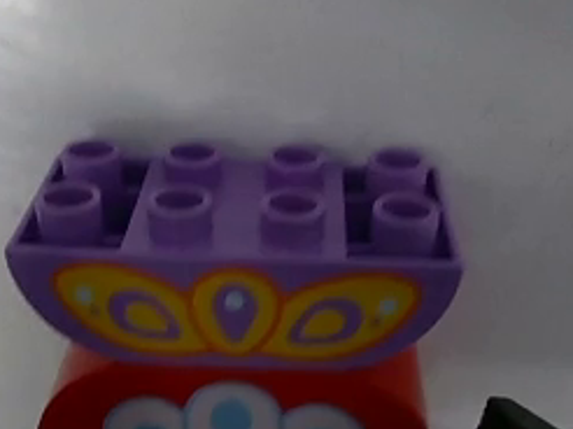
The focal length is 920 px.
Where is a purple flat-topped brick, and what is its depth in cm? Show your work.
Pixel: (217, 248)
Edge pixels: (8, 245), (459, 263)
Apparent size = √((459 - 8)² + (263 - 245)²) = 451 px
Physical size ≈ 6.2 cm
Depth = focal length · physical size / apparent size = 920 · 6.2 / 451 = 12.6 cm
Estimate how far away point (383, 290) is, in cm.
12.6
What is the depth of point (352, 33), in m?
0.138
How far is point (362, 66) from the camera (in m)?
0.141
